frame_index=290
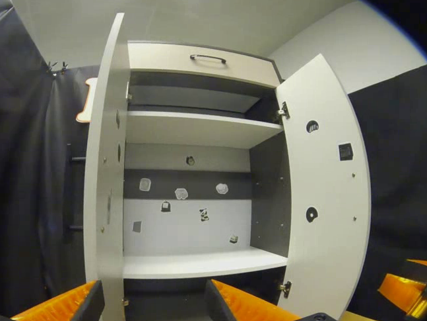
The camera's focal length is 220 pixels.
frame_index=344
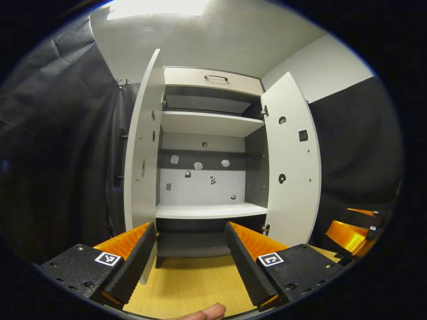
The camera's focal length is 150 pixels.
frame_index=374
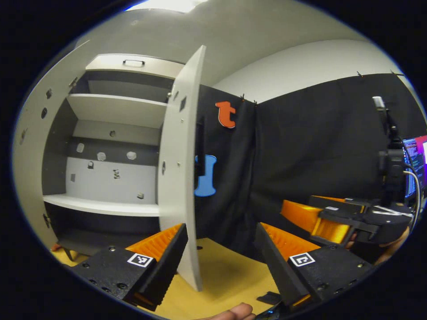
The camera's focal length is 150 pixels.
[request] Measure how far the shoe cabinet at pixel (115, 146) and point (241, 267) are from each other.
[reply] Around 90.1 cm.
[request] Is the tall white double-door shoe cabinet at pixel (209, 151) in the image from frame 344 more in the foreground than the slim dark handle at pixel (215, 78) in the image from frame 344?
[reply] No.
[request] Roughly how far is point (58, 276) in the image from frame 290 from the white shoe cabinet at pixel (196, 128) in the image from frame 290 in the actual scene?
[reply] Around 91.5 cm.
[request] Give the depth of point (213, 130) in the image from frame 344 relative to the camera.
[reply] Around 73.9 cm.
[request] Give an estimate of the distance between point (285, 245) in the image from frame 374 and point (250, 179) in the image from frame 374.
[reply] Around 91.4 cm.
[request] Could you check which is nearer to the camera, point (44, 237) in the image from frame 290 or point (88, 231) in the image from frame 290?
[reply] Point (88, 231) in the image from frame 290.
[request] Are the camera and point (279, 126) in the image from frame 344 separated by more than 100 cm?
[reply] No.
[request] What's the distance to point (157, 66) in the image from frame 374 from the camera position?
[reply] Around 47.6 cm.
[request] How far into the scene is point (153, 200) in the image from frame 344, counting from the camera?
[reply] Around 41.6 cm.
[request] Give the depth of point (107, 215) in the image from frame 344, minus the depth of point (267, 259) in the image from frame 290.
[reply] 15.7 cm.
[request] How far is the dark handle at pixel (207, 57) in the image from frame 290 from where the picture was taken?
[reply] Around 60.8 cm.
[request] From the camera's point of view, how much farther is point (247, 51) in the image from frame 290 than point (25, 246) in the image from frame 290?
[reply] Around 149.0 cm.
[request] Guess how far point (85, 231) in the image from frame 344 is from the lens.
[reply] Around 43.7 cm.
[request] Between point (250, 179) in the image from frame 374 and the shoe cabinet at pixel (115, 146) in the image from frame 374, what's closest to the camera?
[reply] The shoe cabinet at pixel (115, 146) in the image from frame 374.
